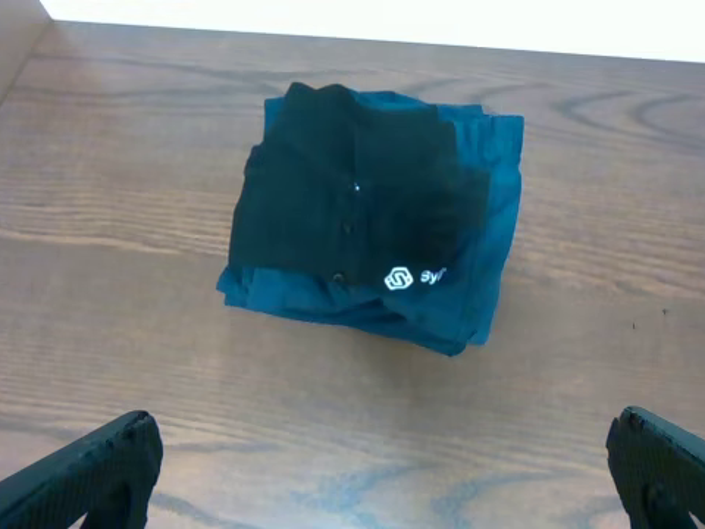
(1) What forward advance puts the fingertips level with the black fabric at (362,203)?
[A] 115 cm
[B] 61 cm
[C] 32 cm
[D] 17 cm
Solution: C
(2) Is the pointing axis of your fingers within 3 cm of the black fabric at (362,203)?
[A] Yes
[B] No
Solution: B
